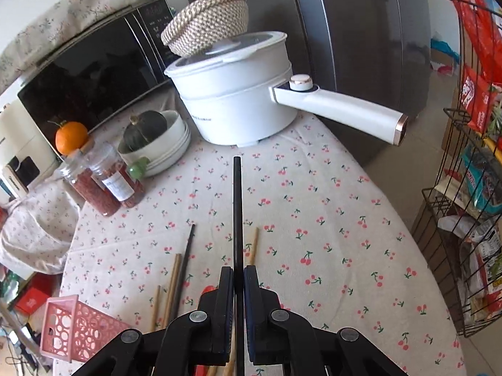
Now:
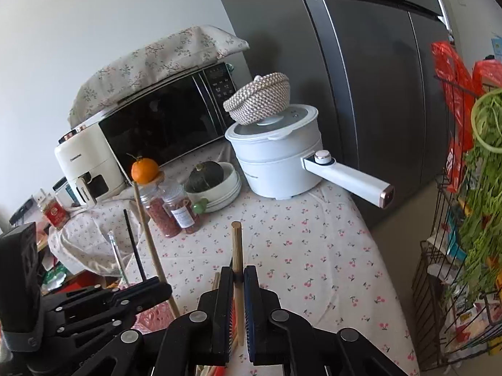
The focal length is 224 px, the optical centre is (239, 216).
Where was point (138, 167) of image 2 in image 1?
[62, 135]
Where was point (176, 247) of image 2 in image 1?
[116, 228]
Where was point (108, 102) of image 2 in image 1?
[25, 65]
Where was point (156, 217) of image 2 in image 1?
[86, 192]
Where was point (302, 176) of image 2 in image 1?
[272, 113]
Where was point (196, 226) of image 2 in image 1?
[137, 196]
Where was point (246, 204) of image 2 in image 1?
[199, 158]
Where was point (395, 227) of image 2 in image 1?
[376, 174]
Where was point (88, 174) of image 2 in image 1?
[15, 159]
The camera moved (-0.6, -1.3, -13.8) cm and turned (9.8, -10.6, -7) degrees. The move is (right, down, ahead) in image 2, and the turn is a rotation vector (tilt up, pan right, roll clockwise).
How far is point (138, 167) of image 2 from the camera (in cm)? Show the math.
Same point in image 1: (62, 135)
Lens distortion: too large to triangulate
Depth ≈ 57.4 cm
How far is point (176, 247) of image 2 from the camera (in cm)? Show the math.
Same point in image 1: (116, 228)
Lens distortion: too large to triangulate
Depth ≈ 54.7 cm
